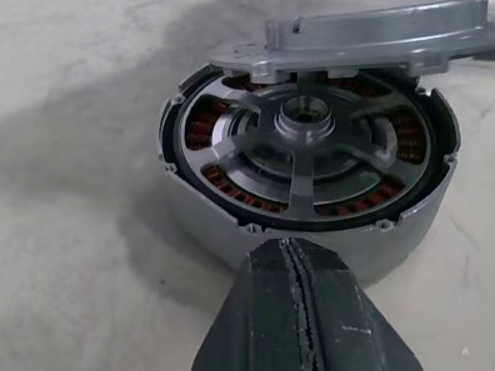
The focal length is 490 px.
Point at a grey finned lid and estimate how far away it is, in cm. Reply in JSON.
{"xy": [411, 34], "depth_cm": 11.7}
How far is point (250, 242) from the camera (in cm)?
13.0
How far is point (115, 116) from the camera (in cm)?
20.7
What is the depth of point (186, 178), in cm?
14.1
